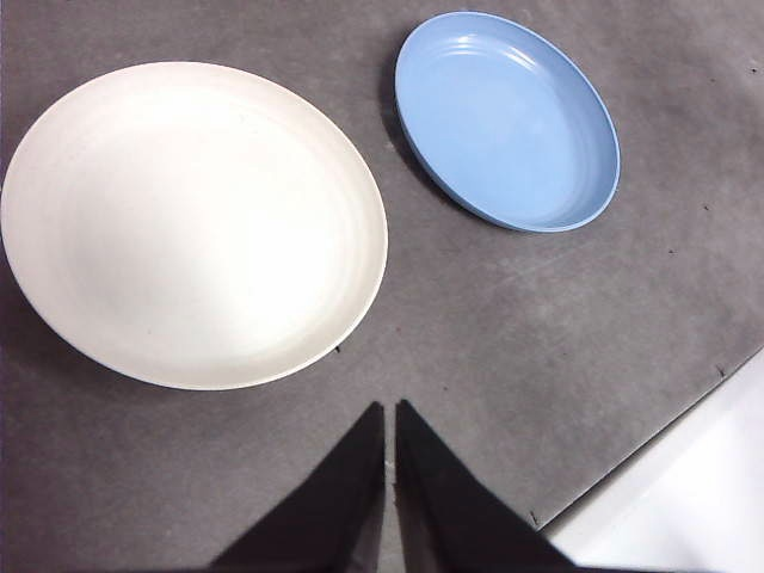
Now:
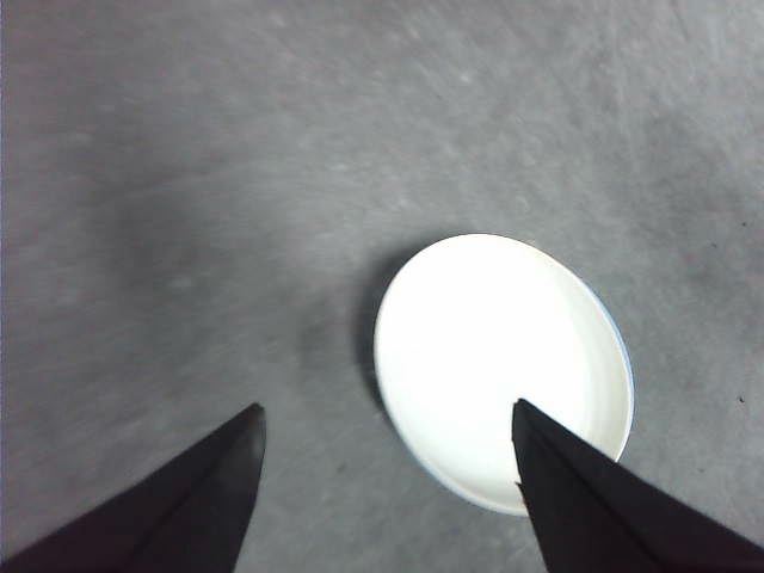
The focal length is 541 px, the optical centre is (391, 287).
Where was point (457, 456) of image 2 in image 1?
[464, 188]
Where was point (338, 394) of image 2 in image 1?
[355, 119]
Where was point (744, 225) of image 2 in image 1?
[712, 80]
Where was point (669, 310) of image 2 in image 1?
[648, 127]
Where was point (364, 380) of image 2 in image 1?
[380, 114]
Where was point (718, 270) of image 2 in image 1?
[690, 108]
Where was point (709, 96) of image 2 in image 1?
out of view
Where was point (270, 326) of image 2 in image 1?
[292, 50]
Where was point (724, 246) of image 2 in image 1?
[695, 92]
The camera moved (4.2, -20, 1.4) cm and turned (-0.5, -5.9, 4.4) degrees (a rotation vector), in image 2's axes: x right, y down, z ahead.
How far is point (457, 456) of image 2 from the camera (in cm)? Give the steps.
Match in image 1: (464, 188)
Lens distortion: small
Corrected for the turn = (464, 188) rotated by (0.5, 5.9, -4.4) degrees = (514, 174)
Parallax in y = 174 − 456 = -282 px
Pixels from centre = 174 − 287 = -113 px
Depth = (focal length × move down − pixels from centre × move ahead) / parallax = (541 × (-20) − (-113) × 1.4) / (-282) = (-10820 − (-158.2)) / (-282) = -10661.8 / (-282) = 37.8 cm
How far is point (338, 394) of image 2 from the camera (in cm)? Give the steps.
Match in image 1: (355, 119)
Lens distortion: small
Corrected for the turn = (355, 119) rotated by (0.5, 5.9, -4.4) degrees = (398, 115)
Parallax in y = 115 − 394 = -279 px
Pixels from centre = 115 − 287 = -172 px
Depth = (focal length × move down − pixels from centre × move ahead) / parallax = (541 × (-20) − (-172) × 1.4) / (-279) = (-10820 − (-240.8)) / (-279) = -10579.2 / (-279) = 37.9 cm
